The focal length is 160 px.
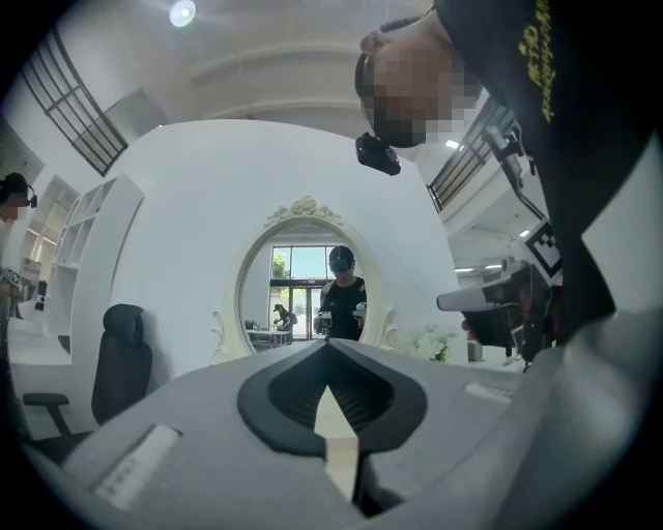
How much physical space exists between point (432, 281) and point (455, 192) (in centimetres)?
324.3

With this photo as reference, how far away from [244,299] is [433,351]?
2.087 feet

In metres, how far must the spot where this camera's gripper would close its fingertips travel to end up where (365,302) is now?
0.439

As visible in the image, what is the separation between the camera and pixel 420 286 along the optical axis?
57.5cm

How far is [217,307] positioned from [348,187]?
76.4 cm

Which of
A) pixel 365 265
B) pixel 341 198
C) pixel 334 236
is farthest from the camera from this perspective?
pixel 341 198

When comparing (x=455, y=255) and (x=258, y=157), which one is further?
(x=455, y=255)

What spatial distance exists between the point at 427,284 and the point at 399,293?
0.145 meters

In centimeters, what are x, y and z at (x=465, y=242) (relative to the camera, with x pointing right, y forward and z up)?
(323.9, 300.5, 49.5)

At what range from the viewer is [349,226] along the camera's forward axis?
1.947ft

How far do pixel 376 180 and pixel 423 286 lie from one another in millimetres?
582

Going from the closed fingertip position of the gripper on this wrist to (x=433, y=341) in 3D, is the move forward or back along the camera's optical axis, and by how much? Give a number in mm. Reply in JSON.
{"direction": "forward", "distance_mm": 270}

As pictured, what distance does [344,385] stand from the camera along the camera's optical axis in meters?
0.084

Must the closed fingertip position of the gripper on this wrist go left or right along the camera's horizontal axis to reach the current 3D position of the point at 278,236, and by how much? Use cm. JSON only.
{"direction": "left", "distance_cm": 21.7}

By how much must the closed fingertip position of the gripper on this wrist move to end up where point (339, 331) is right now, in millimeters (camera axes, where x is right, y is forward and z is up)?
(27, 404, -183)

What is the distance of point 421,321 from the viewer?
0.526 meters

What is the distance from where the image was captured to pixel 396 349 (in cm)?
46.0

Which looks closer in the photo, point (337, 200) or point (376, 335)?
point (376, 335)

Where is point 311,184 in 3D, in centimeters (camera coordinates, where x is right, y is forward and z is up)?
(-8.7, 71.0, 38.4)

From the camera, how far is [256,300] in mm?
530

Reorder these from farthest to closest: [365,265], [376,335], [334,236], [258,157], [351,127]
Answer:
[351,127] → [258,157] → [334,236] → [365,265] → [376,335]

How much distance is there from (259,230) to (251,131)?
0.978 metres

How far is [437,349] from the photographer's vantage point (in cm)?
36.4

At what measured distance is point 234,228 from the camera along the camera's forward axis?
1.971ft

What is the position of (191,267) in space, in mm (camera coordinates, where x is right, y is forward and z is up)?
(-579, 530, -17)

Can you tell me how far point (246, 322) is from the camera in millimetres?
493

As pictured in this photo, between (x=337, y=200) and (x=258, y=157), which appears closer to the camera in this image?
(x=337, y=200)
